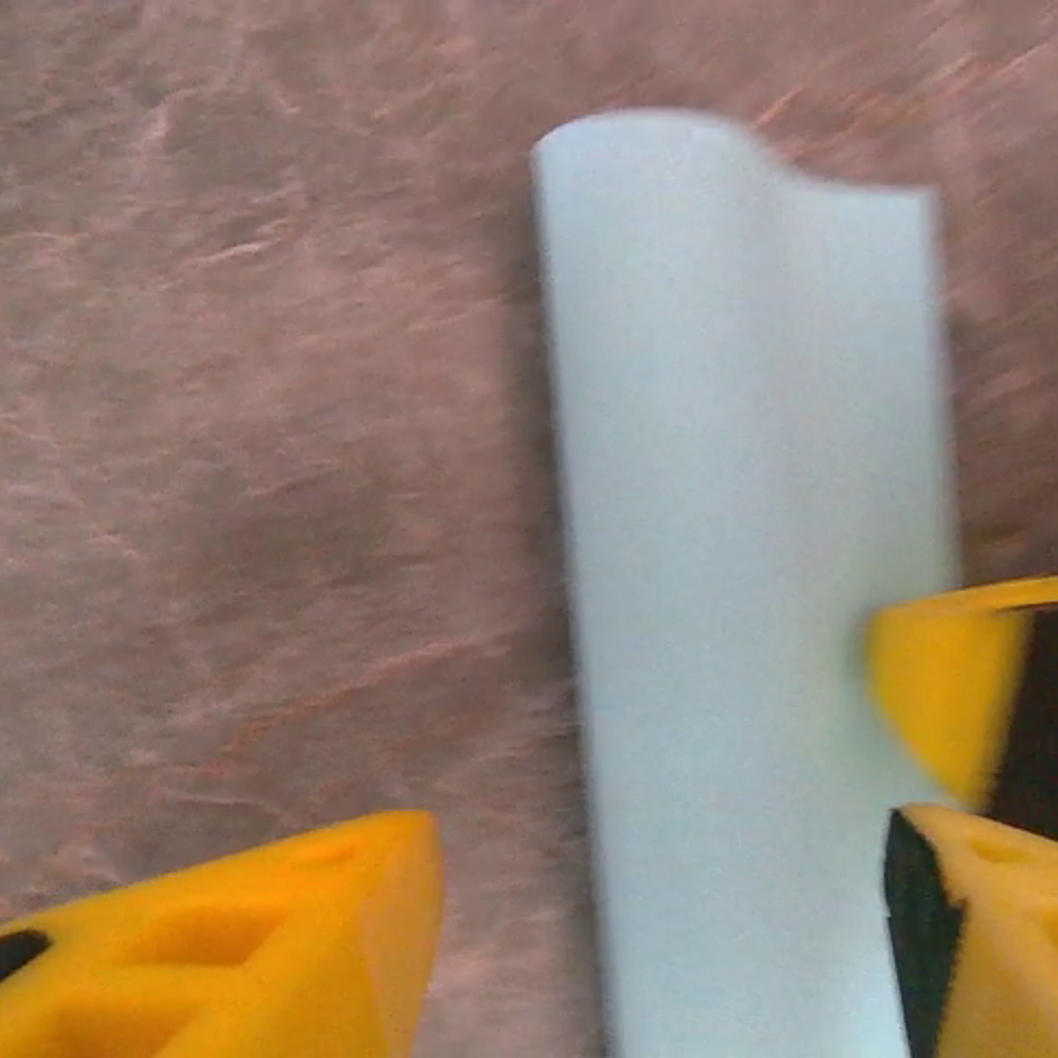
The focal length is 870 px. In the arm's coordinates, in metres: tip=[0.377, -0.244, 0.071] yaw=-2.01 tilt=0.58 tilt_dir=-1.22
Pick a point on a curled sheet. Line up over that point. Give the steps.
Curled sheet: pixel (748, 369)
Spot straight below the gripper: (517, 723)
Offset right in the picture ≈ 0.041 m
Offset up in the picture ≈ 0.059 m
Picture right, in the arm's axes = (cos(yaw), sin(yaw)) = (cos(-2.01), sin(-2.01)) = (-0.425, -0.905)
Picture up, in the arm's axes = (-sin(yaw), cos(yaw)) = (0.905, -0.425)
Move = offset right × picture right + offset up × picture up = 0.041 × (-0.425, -0.905) + 0.059 × (0.905, -0.425) = (0.036, -0.062) m
Goal = tip + move = (0.377, -0.244) + (0.036, -0.062) = (0.413, -0.306) m
Length of the move = √(0.036² + (-0.062)²) = 0.072 m
Already lined up (within 0.02 m)? 0.072 ≥ 0.02, so no
